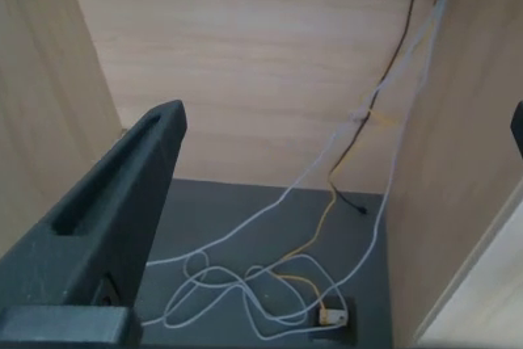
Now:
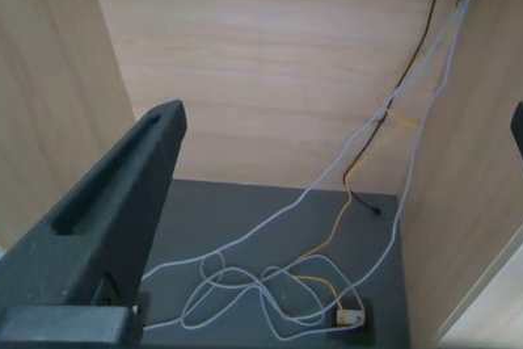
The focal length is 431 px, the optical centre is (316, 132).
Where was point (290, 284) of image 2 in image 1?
[273, 283]
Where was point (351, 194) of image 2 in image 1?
[336, 193]
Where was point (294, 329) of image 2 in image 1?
[276, 329]
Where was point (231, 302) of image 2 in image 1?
[213, 301]
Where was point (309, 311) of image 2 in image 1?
[292, 310]
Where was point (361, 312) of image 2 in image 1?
[343, 312]
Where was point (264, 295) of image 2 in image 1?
[246, 295]
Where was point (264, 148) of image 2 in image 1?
[248, 148]
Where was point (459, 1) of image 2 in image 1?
[437, 0]
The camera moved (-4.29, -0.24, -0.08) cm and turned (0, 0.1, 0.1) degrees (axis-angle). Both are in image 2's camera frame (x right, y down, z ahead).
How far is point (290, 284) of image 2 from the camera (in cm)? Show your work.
Same point in image 1: (273, 283)
Lens distortion: small
Without the rotation = (273, 283) rotated by (0, -0.1, -0.1) degrees = (273, 283)
Disparity in x = 273 - 290 = -17 px
Pixels from centre = 273 - 316 = -43 px
Depth = (focal length * move right - pixels from centre * move ahead) / disparity = (431 * (-4.29) - (-43) * (-0.08)) / (-17) = (-1848.99 - 3.44) / (-17) = -1852.43 / (-17) = 109.0 cm
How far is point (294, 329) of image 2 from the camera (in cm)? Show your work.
Same point in image 1: (276, 329)
Lens distortion: small
Without the rotation = (276, 329) rotated by (0, -0.1, -0.1) degrees = (276, 329)
Disparity in x = 276 - 294 = -18 px
Pixels from centre = 276 - 316 = -40 px
Depth = (focal length * move right - pixels from centre * move ahead) / disparity = (431 * (-4.29) - (-40) * (-0.08)) / (-18) = (-1848.99 - 3.2) / (-18) = -1852.19 / (-18) = 102.9 cm
